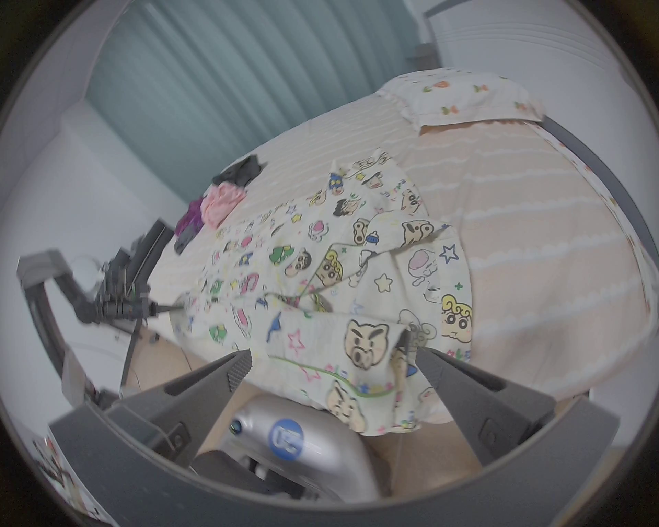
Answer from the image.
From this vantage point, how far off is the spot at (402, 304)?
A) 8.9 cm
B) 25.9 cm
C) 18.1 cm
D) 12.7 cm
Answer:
C
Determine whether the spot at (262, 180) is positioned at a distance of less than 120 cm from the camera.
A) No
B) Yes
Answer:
B
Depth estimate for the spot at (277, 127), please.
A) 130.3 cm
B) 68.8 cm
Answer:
A
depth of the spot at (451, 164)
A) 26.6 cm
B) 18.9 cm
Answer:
A
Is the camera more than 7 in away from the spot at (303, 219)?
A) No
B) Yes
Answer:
B
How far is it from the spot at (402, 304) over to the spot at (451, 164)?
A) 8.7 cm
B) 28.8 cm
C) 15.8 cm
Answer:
B
